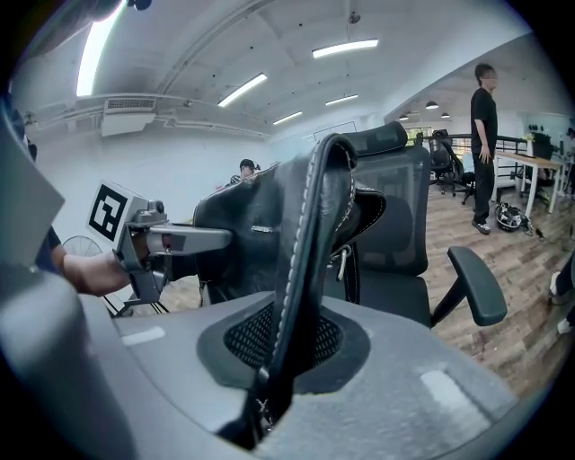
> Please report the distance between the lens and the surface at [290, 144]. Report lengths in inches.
Its depth is about 193.2 inches.
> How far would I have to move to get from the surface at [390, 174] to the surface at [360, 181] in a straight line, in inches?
5.5 inches or so.
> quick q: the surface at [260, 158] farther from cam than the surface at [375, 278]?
yes
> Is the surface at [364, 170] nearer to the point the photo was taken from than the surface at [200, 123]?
yes
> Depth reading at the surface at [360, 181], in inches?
Somewhere near 23.0 inches.
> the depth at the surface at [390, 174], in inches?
I'd estimate 19.5 inches.
